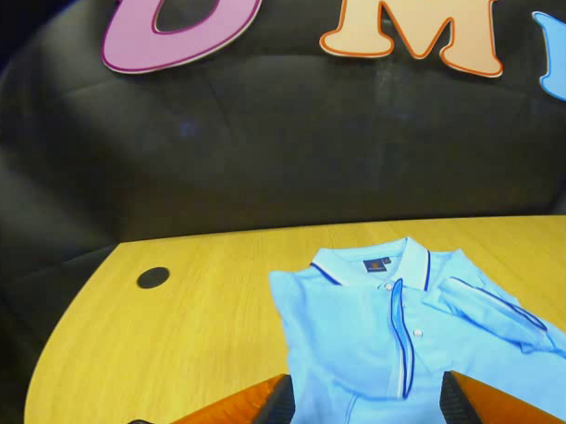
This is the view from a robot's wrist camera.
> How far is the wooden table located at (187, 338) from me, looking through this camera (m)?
About 0.280 meters.
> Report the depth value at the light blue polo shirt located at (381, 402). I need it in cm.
About 17.2 centimeters.
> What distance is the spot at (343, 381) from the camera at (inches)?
About 7.9 inches.
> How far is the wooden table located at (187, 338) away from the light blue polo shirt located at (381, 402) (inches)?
About 8.2 inches.
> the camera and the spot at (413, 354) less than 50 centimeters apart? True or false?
True.
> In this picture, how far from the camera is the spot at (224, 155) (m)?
About 0.464 meters.
